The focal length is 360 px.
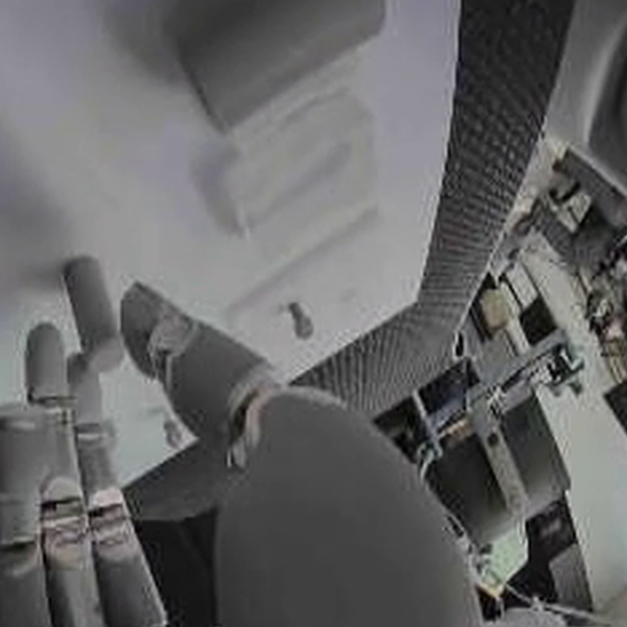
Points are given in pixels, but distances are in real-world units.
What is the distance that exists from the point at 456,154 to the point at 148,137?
0.199 m

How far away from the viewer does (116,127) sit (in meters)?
0.109

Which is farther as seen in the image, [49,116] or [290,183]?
[290,183]

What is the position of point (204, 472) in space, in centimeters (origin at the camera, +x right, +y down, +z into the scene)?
(-15.6, 18.9, 49.3)

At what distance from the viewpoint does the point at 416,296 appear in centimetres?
37.3

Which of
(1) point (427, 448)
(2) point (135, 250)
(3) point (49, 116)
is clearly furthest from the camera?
(1) point (427, 448)

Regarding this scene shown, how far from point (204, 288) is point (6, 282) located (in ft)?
0.344

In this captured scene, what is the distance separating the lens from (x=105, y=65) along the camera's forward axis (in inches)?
3.68

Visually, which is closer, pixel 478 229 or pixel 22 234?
pixel 22 234

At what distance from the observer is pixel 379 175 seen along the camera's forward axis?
207 millimetres

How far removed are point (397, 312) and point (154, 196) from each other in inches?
11.11

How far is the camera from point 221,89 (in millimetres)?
93

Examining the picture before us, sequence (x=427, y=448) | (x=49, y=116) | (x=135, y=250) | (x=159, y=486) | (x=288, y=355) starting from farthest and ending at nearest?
(x=427, y=448) → (x=159, y=486) → (x=288, y=355) → (x=135, y=250) → (x=49, y=116)

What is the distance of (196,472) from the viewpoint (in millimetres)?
473

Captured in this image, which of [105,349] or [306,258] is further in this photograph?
[306,258]

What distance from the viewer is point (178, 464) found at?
0.400 metres

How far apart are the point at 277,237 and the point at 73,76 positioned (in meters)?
0.124

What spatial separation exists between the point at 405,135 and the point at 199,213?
0.376 feet

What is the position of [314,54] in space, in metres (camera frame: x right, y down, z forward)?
(0.004, -0.059, 0.099)

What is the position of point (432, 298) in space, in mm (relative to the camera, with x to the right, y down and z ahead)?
(135, -17, 418)

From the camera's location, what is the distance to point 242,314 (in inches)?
8.88

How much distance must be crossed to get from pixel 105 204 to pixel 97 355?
5.1cm

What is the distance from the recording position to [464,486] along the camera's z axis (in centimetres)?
127.7
